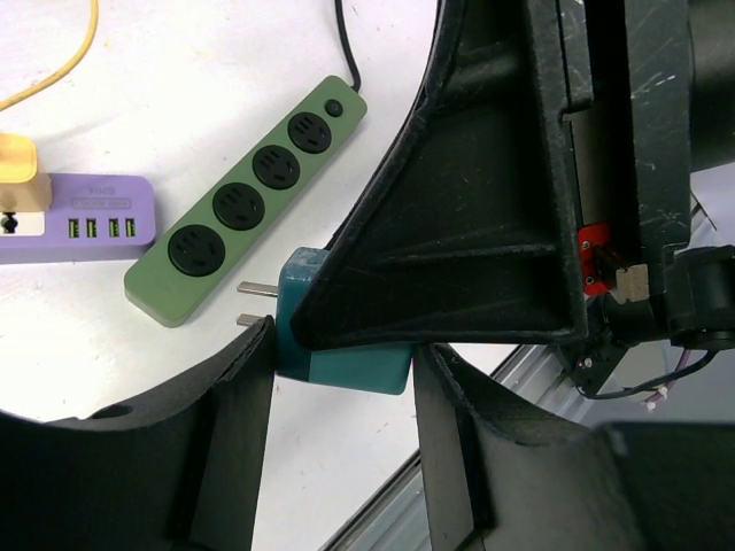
> Which side of the yellow plug, right or left from the camera's view, can a gripper come in from sideways with no risk of bumping the green power strip at [182, 269]?
left
> If the green power strip at [182, 269] had been mistakenly moved to exactly where the yellow plug is, which way would it need to go back in the image, left or right?
right
> If this image were split down the middle into two tiles, which tile would lack the purple power strip at [100, 217], right or left?
right
> Which of the yellow plug or the green power strip at [182, 269] has the larger y coordinate if y increases upward in the image?
the yellow plug
